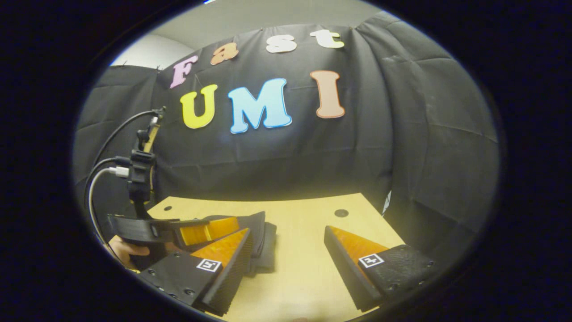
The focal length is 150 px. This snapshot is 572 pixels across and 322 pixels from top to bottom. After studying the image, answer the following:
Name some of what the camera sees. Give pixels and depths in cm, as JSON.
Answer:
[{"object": "jeans", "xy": [267, 243], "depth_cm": 27.4}]

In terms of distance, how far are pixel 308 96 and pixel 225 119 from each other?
1.216 ft

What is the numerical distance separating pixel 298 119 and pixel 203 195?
646mm

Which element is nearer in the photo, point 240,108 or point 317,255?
point 317,255

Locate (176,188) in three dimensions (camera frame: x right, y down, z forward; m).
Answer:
(-0.682, 0.171, 0.678)

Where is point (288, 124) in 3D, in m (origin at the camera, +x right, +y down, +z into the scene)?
(0.004, -0.183, 0.550)

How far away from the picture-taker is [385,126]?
0.502 m

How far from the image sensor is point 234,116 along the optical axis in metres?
0.549

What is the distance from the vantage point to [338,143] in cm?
57.6

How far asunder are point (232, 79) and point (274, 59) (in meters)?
0.209

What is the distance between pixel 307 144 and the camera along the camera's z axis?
582mm

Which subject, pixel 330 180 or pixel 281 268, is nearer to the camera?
pixel 281 268

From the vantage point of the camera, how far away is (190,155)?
2.005ft

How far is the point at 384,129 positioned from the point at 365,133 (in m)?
0.097

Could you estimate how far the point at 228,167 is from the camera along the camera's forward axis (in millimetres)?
613

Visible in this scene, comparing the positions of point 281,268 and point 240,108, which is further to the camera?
point 240,108

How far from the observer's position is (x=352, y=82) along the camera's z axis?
1.531 ft

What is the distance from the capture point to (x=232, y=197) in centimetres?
65.1
